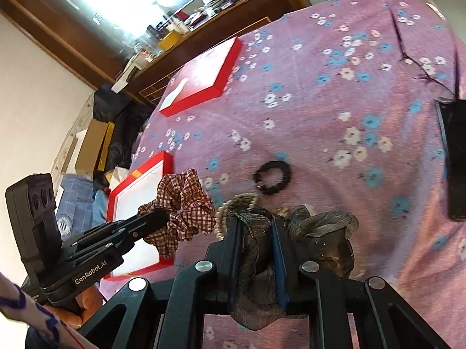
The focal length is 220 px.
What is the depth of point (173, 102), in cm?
56.5
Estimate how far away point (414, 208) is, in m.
0.182
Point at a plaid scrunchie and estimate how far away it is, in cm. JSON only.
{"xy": [181, 196], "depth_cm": 20.2}
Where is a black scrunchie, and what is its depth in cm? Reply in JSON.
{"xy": [275, 164], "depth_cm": 31.1}
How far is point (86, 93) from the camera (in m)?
1.376
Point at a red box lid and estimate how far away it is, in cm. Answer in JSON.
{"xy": [203, 79], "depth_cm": 52.4}
